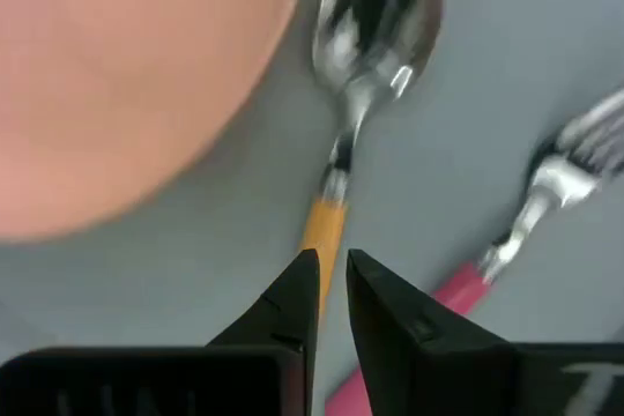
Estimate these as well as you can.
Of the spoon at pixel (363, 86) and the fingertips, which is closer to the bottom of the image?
the fingertips

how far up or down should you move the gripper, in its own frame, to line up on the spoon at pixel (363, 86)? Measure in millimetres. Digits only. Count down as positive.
-48

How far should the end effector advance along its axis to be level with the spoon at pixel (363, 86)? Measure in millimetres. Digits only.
55

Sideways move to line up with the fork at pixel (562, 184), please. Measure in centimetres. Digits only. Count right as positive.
+9

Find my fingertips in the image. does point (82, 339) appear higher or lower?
lower

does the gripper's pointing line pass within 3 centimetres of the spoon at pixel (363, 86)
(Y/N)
N

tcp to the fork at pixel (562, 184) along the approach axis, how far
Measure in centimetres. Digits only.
4

